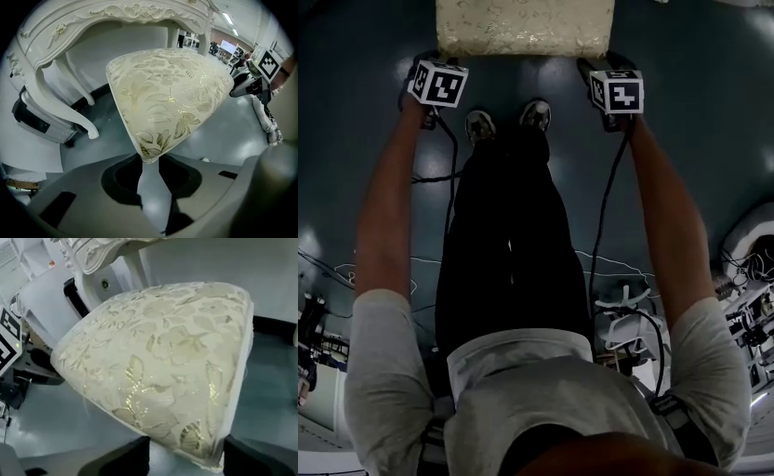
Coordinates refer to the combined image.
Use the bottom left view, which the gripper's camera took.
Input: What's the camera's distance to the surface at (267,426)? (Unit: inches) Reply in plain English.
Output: From the look of it, the surface at (267,426) is 11.0 in from the camera.
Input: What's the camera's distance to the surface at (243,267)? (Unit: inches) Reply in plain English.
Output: From the look of it, the surface at (243,267) is 17.3 in from the camera.
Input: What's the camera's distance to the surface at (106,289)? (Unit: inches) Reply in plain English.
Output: From the look of it, the surface at (106,289) is 30.9 in from the camera.
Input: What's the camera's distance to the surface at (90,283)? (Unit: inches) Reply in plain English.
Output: From the look of it, the surface at (90,283) is 21.4 in from the camera.
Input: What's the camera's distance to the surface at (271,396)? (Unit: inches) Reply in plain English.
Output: From the look of it, the surface at (271,396) is 13.2 in from the camera.
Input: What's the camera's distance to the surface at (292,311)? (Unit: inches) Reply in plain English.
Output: From the look of it, the surface at (292,311) is 14.8 in from the camera.
